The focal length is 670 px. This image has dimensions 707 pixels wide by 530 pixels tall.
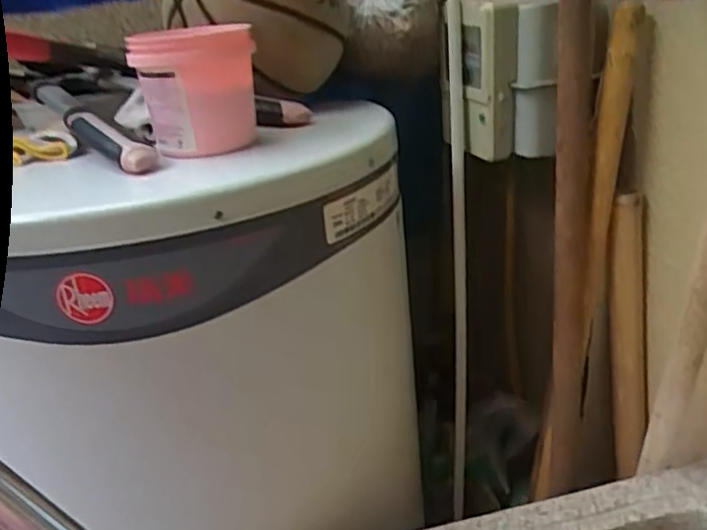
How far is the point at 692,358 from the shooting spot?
678 millimetres

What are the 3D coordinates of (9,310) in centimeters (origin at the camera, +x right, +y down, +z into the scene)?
(-29.1, 3.9, 56.6)

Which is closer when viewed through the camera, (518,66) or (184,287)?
(184,287)

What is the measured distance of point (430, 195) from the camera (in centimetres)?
108.5

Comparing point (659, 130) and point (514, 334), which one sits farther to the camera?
point (514, 334)

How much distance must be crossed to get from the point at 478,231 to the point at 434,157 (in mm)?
153

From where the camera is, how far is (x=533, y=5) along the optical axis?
0.792 m

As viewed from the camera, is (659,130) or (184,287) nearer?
(184,287)

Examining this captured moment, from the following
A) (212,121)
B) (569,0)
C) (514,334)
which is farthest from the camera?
(514,334)

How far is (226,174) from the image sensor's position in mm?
594

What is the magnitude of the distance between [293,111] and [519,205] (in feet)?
1.347

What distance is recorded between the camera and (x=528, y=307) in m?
1.128

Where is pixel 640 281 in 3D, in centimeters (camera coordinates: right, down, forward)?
(37.4, 2.1, 87.2)

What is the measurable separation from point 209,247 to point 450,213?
60.9cm

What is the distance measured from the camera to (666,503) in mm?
727

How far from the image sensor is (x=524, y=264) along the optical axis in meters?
1.084

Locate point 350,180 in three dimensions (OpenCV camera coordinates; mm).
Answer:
(-3, -81, 647)

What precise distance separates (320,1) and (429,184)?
15.24 inches

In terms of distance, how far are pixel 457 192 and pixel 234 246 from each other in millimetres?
563

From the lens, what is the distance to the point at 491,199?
102.6 cm

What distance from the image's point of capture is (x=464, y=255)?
114.0 cm

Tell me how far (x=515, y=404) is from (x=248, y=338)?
29.07 inches

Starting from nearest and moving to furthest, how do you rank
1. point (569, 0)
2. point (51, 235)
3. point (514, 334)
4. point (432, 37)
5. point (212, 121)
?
point (51, 235) → point (212, 121) → point (569, 0) → point (432, 37) → point (514, 334)
